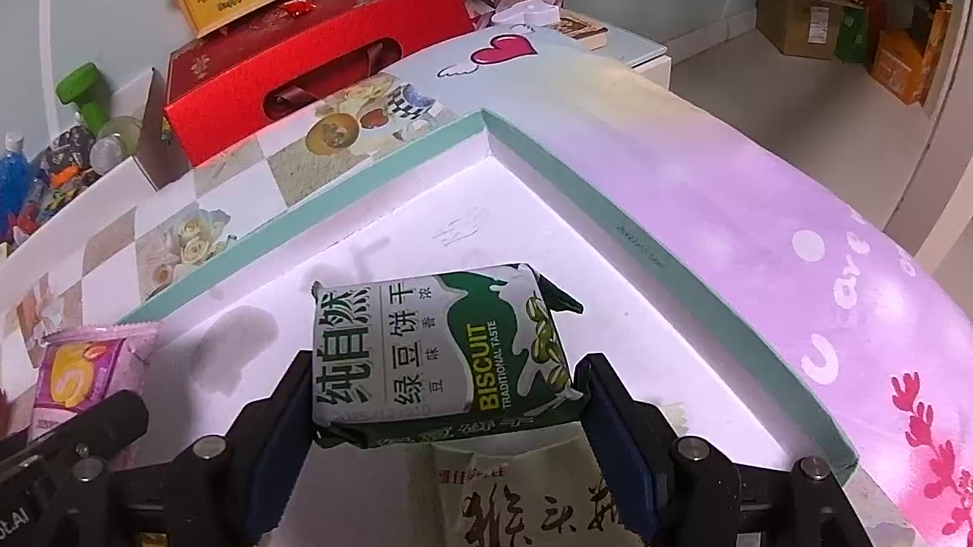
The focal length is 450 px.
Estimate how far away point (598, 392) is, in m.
0.095
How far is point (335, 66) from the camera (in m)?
0.421
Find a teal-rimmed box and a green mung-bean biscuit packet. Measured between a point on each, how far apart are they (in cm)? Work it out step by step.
Teal-rimmed box: pixel (556, 162), depth ≈ 19.3 cm
Green mung-bean biscuit packet: pixel (446, 352), depth ≈ 10.4 cm
Offset in the image plane ≈ 7.8 cm
Depth offset = 19.3 - 10.4 = 8.9 cm
Distance = √(offset in the image plane² + depth offset²) = √(7.8² + 8.9²) = 11.8 cm
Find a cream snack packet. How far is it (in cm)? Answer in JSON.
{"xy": [541, 535], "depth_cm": 10.6}
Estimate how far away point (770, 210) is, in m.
0.184
